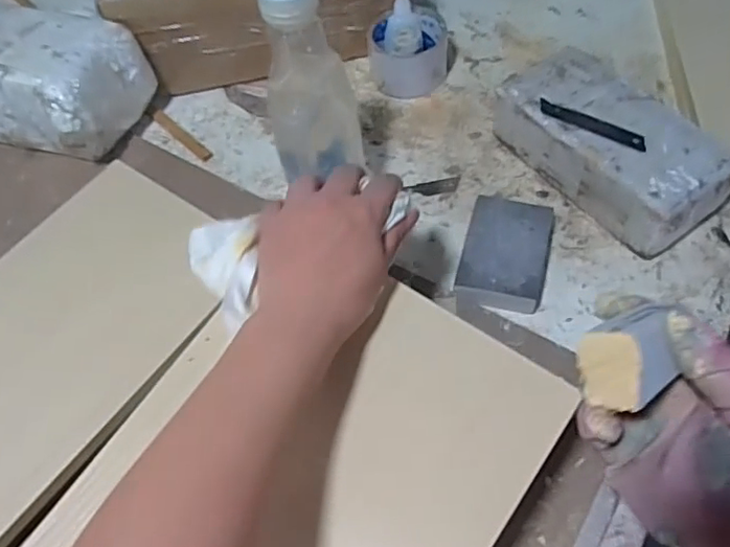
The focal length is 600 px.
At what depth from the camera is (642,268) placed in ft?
1.723

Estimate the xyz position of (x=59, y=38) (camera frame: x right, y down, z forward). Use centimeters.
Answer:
(-29.7, -22.9, 58.7)

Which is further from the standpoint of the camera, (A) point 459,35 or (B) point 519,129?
(A) point 459,35

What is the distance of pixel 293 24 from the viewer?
0.427 m

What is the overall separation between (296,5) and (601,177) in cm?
29.0

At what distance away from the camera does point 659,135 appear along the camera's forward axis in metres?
0.520

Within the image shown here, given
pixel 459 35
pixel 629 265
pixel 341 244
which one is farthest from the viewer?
pixel 459 35

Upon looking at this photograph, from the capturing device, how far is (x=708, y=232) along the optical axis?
541mm

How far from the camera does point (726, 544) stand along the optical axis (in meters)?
0.270

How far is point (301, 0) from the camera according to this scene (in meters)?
0.416

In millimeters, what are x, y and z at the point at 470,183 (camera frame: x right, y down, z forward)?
(104, -89, 598)

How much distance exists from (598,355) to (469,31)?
55.8cm

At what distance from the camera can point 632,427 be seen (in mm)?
314

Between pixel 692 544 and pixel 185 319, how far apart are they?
0.385 metres

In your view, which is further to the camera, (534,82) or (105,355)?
(534,82)

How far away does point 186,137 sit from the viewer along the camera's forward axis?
2.186 ft

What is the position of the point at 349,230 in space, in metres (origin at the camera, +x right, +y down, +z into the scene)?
(-0.009, -0.025, 0.358)

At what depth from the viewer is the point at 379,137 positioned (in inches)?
25.49

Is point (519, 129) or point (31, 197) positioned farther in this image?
point (31, 197)

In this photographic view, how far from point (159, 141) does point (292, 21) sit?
299 mm

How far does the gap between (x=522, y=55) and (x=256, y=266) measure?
482 millimetres

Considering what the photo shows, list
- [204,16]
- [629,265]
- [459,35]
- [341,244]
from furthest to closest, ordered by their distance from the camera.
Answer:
[459,35], [204,16], [629,265], [341,244]

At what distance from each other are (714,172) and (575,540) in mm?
314
